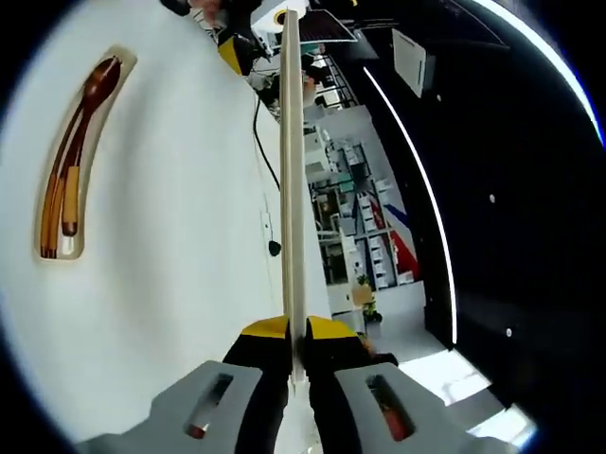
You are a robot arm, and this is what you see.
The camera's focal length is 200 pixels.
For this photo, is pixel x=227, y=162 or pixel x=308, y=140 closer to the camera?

pixel x=227, y=162

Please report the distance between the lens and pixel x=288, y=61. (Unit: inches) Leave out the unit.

2.7

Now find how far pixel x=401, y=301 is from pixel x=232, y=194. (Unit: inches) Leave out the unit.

200.6

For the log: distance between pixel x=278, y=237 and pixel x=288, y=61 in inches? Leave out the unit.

18.6

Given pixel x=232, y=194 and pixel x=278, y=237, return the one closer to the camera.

pixel x=232, y=194

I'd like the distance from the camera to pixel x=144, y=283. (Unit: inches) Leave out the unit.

5.7

